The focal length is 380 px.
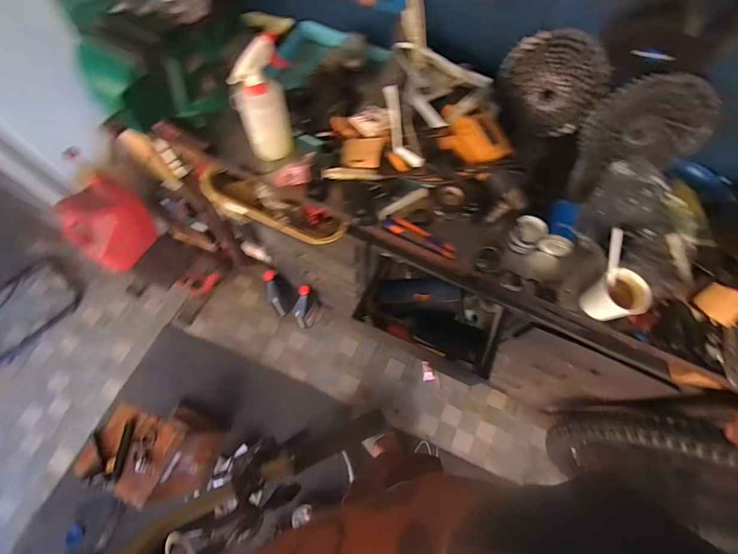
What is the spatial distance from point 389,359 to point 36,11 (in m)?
1.50

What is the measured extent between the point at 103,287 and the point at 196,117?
45.19 inches

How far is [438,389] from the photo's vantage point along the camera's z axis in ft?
4.86

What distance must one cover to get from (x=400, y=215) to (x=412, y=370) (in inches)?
36.76

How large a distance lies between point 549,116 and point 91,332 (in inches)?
68.63

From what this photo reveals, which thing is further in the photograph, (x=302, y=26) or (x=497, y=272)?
(x=302, y=26)

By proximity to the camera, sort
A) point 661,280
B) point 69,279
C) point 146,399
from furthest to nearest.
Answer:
point 69,279 → point 146,399 → point 661,280

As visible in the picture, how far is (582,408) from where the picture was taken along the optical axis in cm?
127.1

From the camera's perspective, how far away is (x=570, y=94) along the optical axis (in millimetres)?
713

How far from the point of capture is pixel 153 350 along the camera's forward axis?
59.65 inches

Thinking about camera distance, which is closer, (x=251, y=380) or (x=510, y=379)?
(x=510, y=379)

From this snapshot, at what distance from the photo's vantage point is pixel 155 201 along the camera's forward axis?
1.41 metres

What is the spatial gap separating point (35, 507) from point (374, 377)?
1.28m

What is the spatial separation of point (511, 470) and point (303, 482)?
2.554 ft

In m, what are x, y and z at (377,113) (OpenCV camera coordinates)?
(0.014, -0.289, 0.664)

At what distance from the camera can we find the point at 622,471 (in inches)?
46.28

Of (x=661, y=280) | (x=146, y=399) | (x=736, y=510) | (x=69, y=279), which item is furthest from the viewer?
(x=69, y=279)

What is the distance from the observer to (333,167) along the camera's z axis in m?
0.73

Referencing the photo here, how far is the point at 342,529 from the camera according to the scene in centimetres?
23.6

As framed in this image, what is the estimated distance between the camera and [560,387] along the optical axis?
1136 mm

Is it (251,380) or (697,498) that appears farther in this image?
(251,380)

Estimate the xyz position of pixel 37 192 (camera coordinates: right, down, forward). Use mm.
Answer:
(-1010, -258, 1146)

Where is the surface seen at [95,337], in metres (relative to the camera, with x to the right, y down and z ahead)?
(-1.104, 0.245, 1.517)
